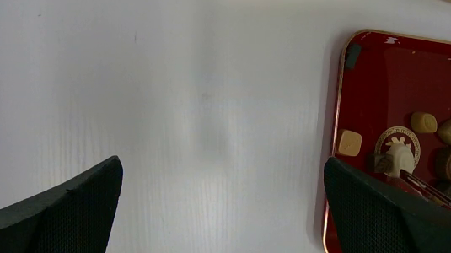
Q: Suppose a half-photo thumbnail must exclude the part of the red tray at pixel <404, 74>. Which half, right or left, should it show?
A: Left
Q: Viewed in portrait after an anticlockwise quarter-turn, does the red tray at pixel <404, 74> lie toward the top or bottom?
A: Top
